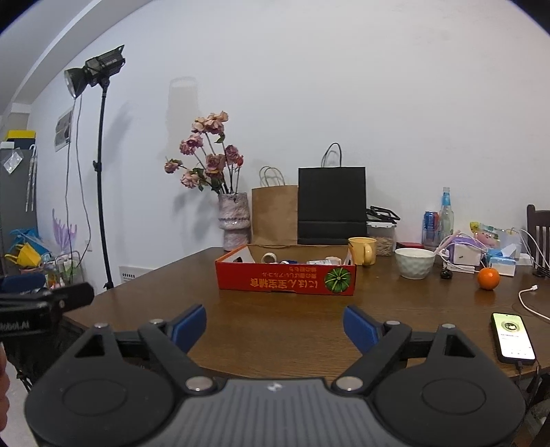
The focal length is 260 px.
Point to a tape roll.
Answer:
(269, 257)

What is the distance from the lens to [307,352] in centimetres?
34.6

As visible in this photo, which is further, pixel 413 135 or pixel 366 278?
pixel 413 135

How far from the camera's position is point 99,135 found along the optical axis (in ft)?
2.96

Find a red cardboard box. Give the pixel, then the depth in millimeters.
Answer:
(287, 282), 569 millimeters

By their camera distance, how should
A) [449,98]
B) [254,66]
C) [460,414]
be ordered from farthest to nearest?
[254,66]
[449,98]
[460,414]

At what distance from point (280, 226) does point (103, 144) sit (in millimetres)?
1363

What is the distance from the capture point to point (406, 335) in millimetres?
79

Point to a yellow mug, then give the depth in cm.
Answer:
[363,250], 76.5 cm

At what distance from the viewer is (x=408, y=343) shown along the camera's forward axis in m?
0.08

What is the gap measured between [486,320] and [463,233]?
66.8 centimetres

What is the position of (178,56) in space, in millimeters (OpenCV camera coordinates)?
(-553, -1079, 1069)

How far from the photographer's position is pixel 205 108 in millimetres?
1089

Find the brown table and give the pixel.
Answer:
(275,327)

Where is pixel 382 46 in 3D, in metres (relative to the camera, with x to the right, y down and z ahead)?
(0.470, -0.890, 0.793)

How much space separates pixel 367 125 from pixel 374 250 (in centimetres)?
52.3

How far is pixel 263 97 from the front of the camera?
3.284ft

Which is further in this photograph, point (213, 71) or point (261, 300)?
point (213, 71)

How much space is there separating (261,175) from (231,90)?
457 millimetres

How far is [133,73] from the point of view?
116.8cm

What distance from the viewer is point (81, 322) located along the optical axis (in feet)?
1.32
